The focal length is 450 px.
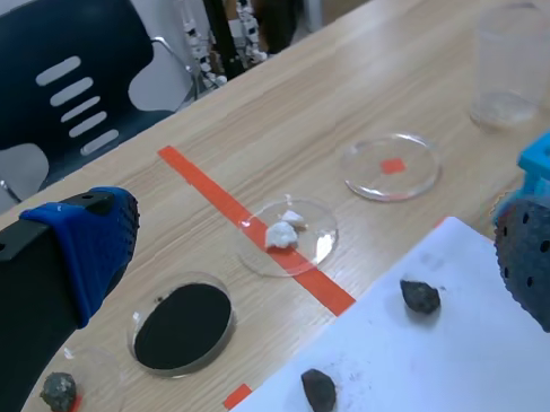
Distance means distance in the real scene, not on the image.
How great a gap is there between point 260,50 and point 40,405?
6.489 feet

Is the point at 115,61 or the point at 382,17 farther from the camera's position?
the point at 115,61

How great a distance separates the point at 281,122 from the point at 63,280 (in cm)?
45.4

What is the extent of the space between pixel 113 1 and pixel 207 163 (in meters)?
0.73

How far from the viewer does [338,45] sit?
632mm

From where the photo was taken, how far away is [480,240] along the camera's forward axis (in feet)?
1.14

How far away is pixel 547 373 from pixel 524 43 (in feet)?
0.88

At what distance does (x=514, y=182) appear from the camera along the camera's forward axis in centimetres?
38.5

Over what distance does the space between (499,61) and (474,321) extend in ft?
0.78

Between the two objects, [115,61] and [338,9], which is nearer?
[115,61]

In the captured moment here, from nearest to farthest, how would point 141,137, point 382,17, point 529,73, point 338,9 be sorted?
point 529,73 → point 141,137 → point 382,17 → point 338,9

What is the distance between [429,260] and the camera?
347mm

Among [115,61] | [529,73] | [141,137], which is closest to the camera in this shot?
[529,73]

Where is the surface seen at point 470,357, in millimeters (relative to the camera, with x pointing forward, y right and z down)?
(287, 126, 98)

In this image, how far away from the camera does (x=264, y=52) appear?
84.66 inches

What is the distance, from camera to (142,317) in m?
0.36

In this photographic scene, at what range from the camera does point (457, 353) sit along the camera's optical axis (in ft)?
0.95

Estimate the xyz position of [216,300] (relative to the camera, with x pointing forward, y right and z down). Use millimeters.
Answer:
(357, -47, 76)

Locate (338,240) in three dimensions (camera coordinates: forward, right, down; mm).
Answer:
(381, 54, 30)

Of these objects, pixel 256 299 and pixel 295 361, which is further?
pixel 256 299

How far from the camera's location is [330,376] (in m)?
0.30

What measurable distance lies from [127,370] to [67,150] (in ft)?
2.98

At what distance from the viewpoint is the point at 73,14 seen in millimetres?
980
